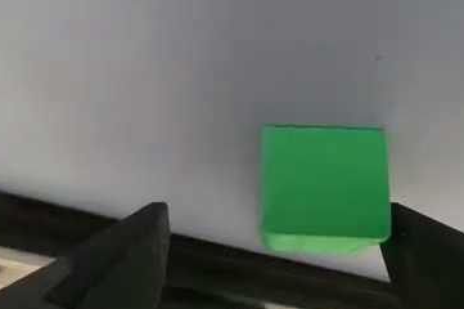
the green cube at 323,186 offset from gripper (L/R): 0.4in right
